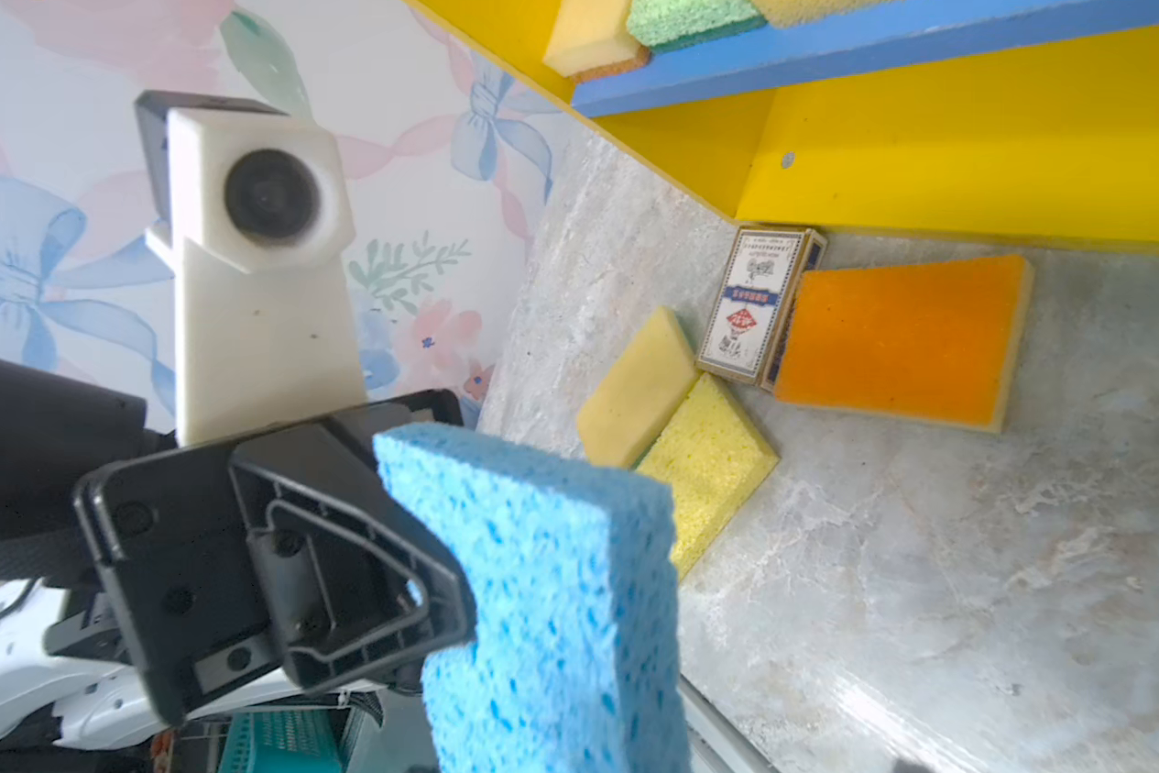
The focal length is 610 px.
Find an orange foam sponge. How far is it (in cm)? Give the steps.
Position in the image: (907, 336)
Opposite edges: (793, 314), (1018, 345)
Span in the image = sqrt((1018 - 793)^2 + (345 - 314)^2) = 227 px
Real span ≈ 11.5 cm
Depth = focal length * real span / span in the image = 610 * 11.5 / 227 = 30.9 cm
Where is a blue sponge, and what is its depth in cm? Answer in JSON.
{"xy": [553, 702], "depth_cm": 10.5}
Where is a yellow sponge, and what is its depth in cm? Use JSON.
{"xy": [712, 458], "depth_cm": 37.6}
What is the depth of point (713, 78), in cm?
23.6
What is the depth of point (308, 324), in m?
0.173
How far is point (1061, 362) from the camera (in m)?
0.258
